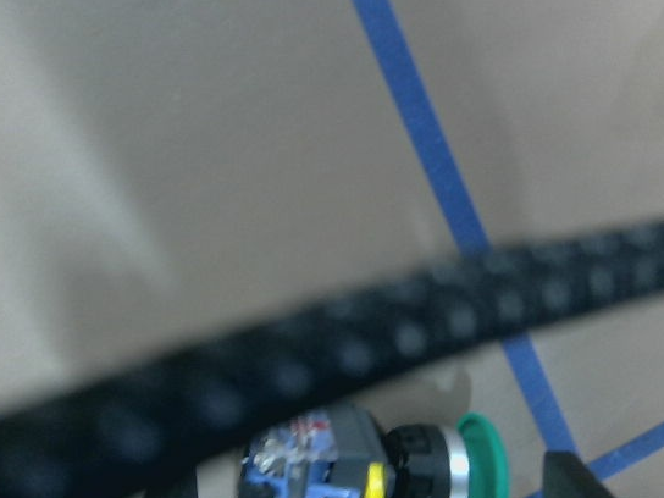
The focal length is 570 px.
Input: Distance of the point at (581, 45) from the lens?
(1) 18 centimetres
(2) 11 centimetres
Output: 1
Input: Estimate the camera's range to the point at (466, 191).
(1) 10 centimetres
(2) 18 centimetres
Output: 2
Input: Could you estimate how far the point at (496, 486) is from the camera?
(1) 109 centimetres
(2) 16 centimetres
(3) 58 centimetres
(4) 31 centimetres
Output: 2
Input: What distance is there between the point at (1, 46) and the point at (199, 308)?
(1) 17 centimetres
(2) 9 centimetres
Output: 2
